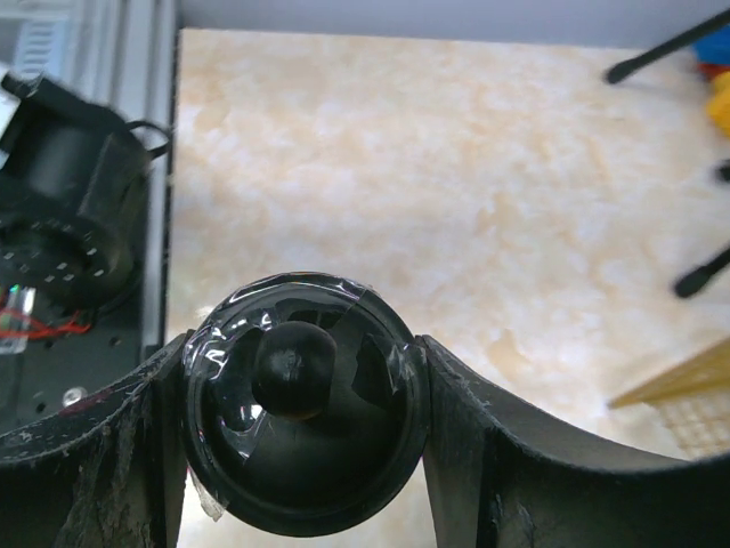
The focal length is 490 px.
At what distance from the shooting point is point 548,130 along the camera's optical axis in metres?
0.477

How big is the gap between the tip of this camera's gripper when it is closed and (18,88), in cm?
17.6

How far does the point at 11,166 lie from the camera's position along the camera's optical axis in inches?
7.85

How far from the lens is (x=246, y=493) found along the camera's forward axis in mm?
106

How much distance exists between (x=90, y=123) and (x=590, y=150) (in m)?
0.426

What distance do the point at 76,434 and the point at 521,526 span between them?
0.224 ft

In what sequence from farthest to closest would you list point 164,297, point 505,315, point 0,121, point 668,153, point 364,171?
point 668,153 > point 364,171 > point 505,315 > point 164,297 > point 0,121

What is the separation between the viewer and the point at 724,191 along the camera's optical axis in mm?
486

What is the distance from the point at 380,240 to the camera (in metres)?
0.391

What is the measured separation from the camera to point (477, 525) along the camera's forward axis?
9.1 centimetres

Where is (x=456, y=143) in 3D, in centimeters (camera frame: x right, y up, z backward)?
(8.0, 11.6, -44.8)

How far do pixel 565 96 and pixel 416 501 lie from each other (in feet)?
1.323

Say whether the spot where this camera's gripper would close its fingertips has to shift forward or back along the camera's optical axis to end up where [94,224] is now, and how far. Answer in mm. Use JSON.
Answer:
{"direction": "forward", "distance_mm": 64}

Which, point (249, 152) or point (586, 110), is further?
point (586, 110)

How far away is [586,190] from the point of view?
45.4 cm

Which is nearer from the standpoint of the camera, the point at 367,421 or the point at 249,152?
the point at 367,421

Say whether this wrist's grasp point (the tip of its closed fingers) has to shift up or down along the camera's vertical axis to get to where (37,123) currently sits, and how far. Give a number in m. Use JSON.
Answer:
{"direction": "up", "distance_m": 0.089}

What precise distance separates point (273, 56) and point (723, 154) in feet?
1.463

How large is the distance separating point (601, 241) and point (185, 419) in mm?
406

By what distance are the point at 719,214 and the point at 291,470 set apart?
0.506 meters

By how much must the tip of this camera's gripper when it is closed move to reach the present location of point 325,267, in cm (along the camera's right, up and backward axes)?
(-1.4, 2.6, -22.4)

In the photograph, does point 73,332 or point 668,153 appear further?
point 668,153

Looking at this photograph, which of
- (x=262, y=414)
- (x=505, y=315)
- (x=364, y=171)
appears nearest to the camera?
(x=262, y=414)

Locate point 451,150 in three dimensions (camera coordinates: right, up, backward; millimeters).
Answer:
(75, 109, -443)

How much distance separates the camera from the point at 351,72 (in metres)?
0.461

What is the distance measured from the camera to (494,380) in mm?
361

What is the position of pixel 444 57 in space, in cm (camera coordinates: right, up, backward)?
(7.7, 21.2, -49.2)
